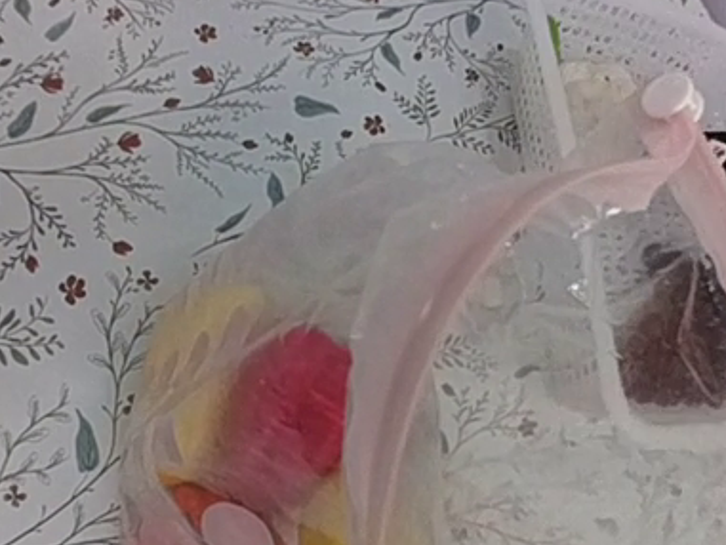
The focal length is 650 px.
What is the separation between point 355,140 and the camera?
0.450 meters

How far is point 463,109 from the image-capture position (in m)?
0.490

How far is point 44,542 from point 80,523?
0.024 meters

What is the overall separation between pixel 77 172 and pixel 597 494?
15.82 inches

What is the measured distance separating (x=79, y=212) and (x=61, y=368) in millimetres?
97

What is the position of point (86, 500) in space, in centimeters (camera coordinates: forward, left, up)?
(31.9, 15.2, -12.3)

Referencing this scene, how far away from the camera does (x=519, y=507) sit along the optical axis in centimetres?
39.4

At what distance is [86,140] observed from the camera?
0.391 meters

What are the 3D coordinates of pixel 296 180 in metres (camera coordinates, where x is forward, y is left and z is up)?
(0.426, 0.044, 0.061)

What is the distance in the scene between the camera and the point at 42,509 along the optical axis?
309 mm

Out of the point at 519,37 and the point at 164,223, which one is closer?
the point at 164,223

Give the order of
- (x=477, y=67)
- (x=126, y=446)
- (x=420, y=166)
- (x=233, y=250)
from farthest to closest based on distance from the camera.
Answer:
(x=477, y=67) → (x=420, y=166) → (x=233, y=250) → (x=126, y=446)

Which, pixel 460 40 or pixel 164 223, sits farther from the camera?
pixel 460 40

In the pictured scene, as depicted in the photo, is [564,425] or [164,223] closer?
[164,223]

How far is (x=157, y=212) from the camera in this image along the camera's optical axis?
388 mm

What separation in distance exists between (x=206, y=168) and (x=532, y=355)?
250 mm

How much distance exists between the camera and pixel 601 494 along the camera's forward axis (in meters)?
0.403

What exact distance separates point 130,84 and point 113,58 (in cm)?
2.7

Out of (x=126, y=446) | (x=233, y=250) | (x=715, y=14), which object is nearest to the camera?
(x=126, y=446)

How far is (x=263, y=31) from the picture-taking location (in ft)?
1.513

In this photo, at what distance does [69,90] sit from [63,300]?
149mm

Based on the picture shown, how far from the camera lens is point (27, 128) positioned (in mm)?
381

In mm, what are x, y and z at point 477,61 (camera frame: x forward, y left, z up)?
(514, -94, 175)
